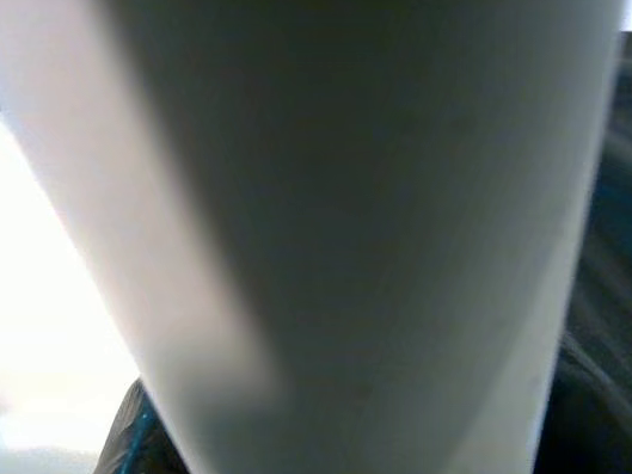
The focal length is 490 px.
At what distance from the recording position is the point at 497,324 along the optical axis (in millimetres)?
63

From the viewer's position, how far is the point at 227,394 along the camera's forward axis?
0.200 feet

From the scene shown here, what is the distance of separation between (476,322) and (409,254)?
1.4 centimetres

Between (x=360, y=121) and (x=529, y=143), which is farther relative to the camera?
(x=529, y=143)

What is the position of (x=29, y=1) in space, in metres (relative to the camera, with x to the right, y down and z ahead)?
(-0.029, -0.024, 0.046)

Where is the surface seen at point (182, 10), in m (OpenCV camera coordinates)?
(-0.013, -0.022, 0.045)

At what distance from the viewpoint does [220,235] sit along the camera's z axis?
53 mm

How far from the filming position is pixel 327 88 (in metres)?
0.05

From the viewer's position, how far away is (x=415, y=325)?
57 millimetres

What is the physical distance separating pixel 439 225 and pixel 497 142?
13 millimetres

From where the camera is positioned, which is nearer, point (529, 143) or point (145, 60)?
point (145, 60)

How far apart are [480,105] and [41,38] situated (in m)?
0.05

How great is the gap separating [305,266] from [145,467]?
0.113ft

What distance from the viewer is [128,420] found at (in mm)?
67

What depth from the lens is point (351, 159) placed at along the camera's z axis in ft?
0.16

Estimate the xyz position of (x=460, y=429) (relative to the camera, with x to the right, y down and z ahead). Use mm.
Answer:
(18, 24, 63)

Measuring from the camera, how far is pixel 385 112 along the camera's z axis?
0.161 feet

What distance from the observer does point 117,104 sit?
0.05 meters

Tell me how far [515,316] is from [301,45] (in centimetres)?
4.5
